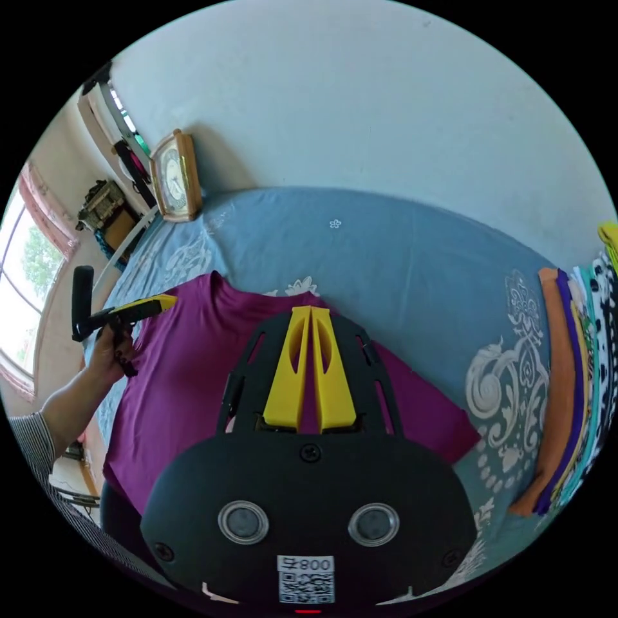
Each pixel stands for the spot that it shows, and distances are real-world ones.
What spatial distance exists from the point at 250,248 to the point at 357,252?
33.1 cm

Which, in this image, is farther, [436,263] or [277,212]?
[277,212]

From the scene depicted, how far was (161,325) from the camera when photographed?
50.3 cm

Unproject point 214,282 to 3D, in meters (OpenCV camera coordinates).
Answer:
(-0.281, -0.092, 0.479)

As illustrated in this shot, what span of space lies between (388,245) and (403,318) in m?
0.198

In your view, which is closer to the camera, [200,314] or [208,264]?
[200,314]

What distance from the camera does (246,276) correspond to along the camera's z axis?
0.483m

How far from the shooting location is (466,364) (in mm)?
267

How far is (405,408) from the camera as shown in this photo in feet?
0.851

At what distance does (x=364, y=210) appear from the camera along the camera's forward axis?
19.13 inches

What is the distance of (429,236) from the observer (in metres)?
0.397

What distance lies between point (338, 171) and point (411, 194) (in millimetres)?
267

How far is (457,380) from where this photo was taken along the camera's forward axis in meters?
0.262

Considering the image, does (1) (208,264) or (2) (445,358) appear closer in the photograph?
(2) (445,358)

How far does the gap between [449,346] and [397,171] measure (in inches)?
21.21

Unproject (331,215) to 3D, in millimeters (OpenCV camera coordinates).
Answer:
(63, -301, 505)

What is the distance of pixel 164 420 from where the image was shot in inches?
14.07

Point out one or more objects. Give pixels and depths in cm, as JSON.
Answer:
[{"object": "blue bedspread", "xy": [398, 258], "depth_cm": 39.4}]
